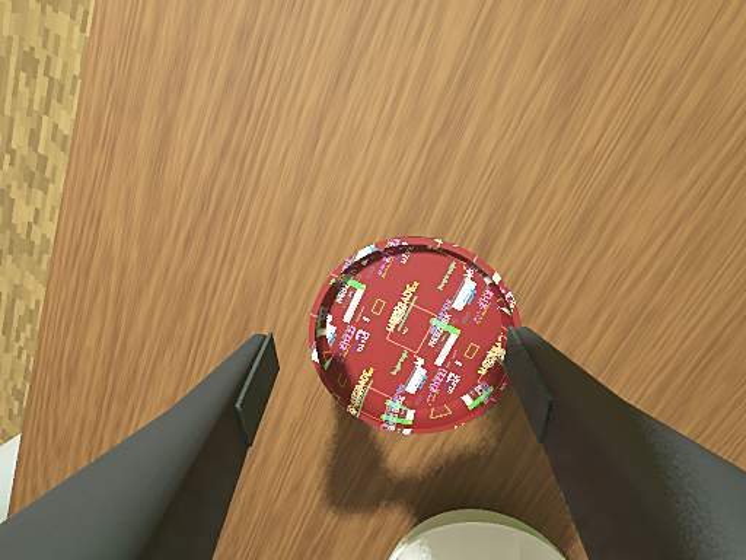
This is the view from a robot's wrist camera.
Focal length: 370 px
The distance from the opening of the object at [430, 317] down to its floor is 11 mm.
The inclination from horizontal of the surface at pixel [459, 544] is 0°.
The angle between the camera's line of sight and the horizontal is 74°.
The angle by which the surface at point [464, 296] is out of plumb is 90°.
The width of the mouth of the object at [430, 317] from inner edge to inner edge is 92 mm.
